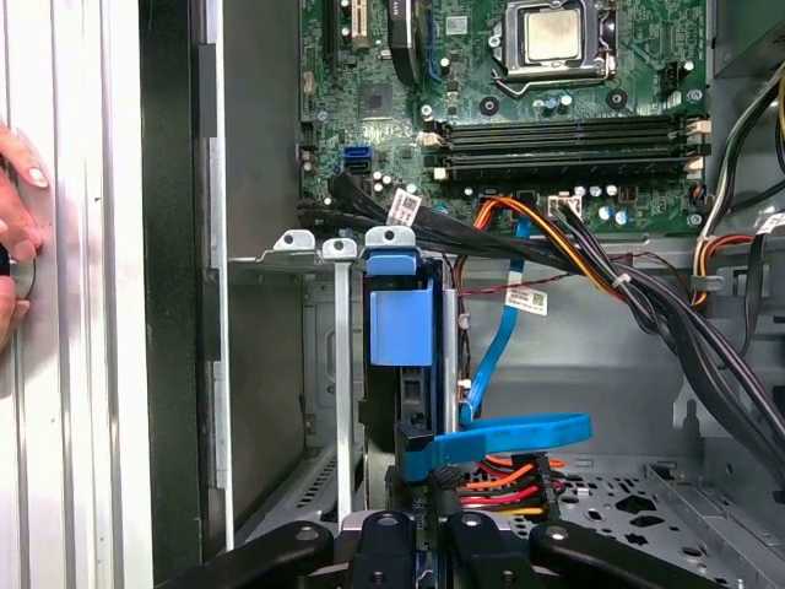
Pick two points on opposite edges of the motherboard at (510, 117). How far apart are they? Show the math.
Physical size ~ 24.1 cm
Edge pixels: (302, 117), (705, 117)
Size in the image = 705 - 302 = 403 px
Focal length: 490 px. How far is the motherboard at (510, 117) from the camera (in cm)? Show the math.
Distance from the camera = focal length * physical size / size in the image = 490 * 24.1 / 403 = 29.3 cm
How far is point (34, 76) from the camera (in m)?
0.364
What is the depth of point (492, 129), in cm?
29.6
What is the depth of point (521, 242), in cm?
25.2
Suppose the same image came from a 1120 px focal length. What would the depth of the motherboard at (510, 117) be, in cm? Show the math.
Distance from the camera = focal length * physical size / size in the image = 1120 * 24.1 / 403 = 67.0 cm
